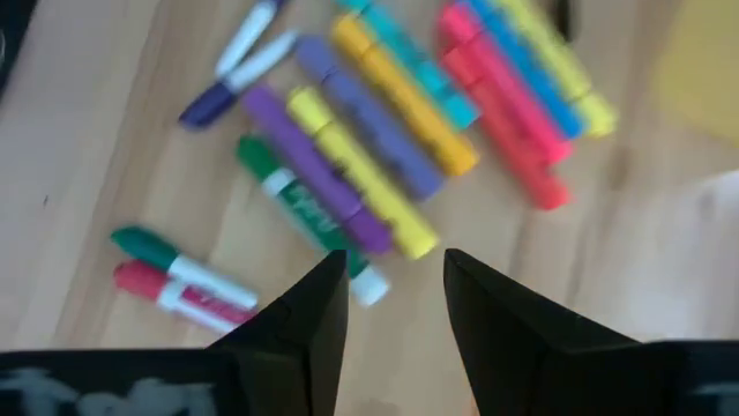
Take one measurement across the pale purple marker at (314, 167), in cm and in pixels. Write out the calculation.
Actual size ≈ 11.9 cm
Endpoints: (250, 90), (383, 251)
Size in pixels = sqrt((383 - 250)^2 + (251 - 90)^2) = 209 px
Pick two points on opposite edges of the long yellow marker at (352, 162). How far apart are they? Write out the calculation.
Actual size ≈ 11.9 cm
Endpoints: (293, 92), (427, 252)
Size in pixels = sqrt((427 - 293)^2 + (252 - 92)^2) = 209 px
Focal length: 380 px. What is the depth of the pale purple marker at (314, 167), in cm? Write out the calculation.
Depth = focal length * actual size / size in pixels = 380 * 11.9 / 209 = 21.6 cm
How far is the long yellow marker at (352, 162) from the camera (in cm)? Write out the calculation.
Depth = focal length * actual size / size in pixels = 380 * 11.9 / 209 = 21.6 cm
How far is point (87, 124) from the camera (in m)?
0.218
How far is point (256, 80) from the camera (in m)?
0.229
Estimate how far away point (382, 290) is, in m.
0.216
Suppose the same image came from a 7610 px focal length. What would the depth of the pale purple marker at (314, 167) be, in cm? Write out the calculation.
Depth = focal length * actual size / size in pixels = 7610 * 11.9 / 209 = 433.3 cm
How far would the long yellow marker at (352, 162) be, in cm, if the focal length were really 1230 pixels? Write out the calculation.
Depth = focal length * actual size / size in pixels = 1230 * 11.9 / 209 = 70.0 cm
